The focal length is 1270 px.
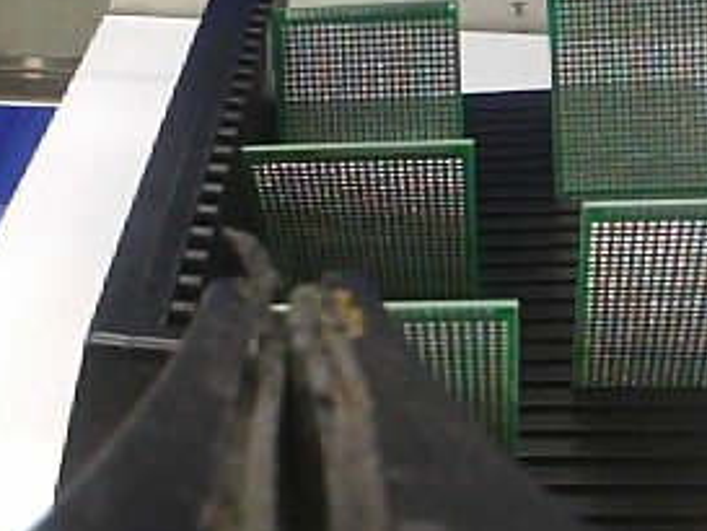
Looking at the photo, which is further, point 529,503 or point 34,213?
point 34,213

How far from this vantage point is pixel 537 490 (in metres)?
0.087

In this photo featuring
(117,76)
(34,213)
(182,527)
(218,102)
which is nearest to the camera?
(182,527)

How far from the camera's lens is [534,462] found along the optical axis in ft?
1.075

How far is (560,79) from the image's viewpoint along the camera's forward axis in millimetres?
419

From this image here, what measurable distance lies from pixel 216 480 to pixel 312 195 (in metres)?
0.255

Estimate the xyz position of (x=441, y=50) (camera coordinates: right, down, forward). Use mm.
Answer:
(28, -68, 401)

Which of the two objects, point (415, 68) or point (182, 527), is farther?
point (415, 68)

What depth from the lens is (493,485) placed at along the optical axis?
86mm

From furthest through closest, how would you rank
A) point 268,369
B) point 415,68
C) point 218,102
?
1. point 415,68
2. point 218,102
3. point 268,369

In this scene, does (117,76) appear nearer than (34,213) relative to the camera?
No

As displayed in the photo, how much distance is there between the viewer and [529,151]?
17.77 inches

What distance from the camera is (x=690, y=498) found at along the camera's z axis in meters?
0.316

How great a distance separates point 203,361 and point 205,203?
7.95 inches

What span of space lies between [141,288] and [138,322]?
12 millimetres

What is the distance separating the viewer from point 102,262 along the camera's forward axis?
0.435m

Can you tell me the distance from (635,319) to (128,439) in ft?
0.819

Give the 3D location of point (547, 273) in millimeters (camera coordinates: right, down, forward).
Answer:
(59, 2, 395)

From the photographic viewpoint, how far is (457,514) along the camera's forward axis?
3.21 inches

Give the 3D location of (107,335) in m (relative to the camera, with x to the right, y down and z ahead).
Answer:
(-0.049, 0.014, 0.254)

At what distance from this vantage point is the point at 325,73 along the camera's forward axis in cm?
40.4

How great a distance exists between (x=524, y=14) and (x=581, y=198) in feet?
0.655
